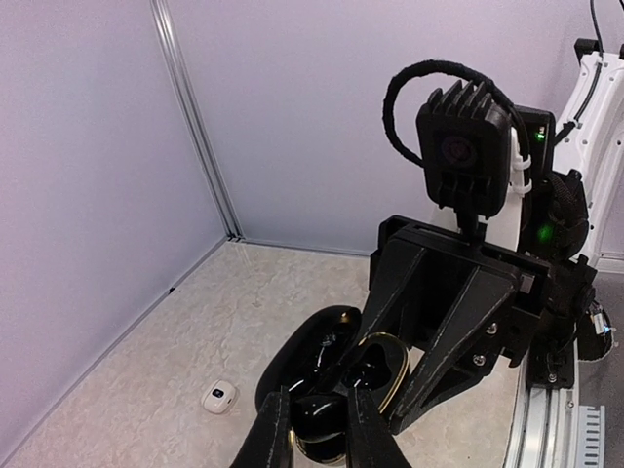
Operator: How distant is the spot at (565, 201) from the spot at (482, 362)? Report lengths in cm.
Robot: About 14.7 cm, straight-line.
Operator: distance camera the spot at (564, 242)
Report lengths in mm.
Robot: Roughly 218 mm.
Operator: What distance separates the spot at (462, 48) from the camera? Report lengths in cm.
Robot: About 46.0 cm.
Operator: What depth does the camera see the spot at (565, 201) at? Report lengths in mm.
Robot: About 203 mm from the camera.
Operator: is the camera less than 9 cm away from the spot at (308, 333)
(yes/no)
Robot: no
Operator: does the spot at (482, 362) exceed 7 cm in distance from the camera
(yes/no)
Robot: yes
